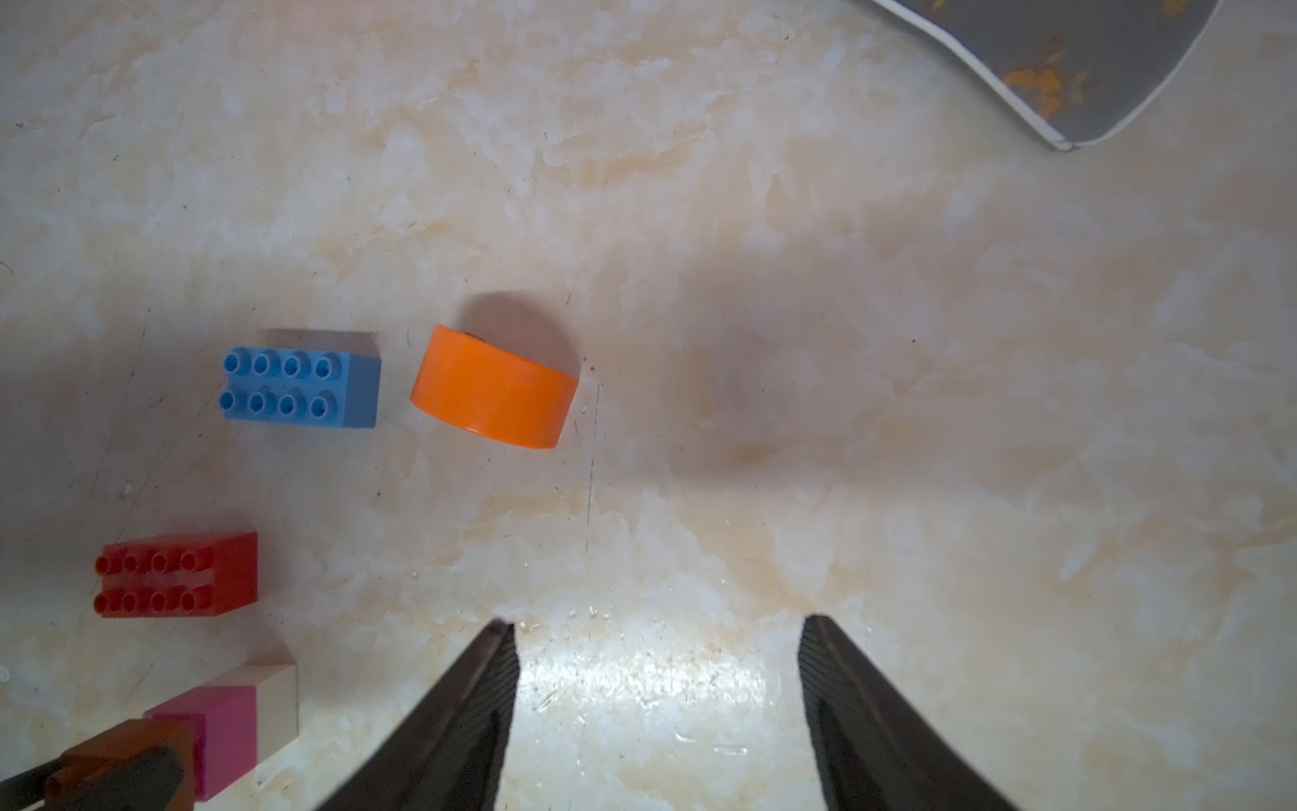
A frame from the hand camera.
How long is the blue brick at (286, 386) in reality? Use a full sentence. The true length of the blue brick at (286, 386), not its pixel size, is 7.0 cm.
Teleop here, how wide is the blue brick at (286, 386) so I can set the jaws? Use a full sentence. The blue brick at (286, 386) is roughly 3.1 cm across.
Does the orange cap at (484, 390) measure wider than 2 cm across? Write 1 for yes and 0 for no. 1
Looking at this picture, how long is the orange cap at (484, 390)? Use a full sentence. End to end, the orange cap at (484, 390) spans about 6.1 cm.
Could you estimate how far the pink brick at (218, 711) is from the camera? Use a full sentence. The pink brick at (218, 711) lies at roughly 18.5 cm from the camera.
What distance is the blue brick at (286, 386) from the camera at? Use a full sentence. From where the picture was taken, the blue brick at (286, 386) is about 20.9 cm away.
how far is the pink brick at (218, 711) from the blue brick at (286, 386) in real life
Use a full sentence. The estimated distance from the pink brick at (218, 711) to the blue brick at (286, 386) is 12.7 cm.
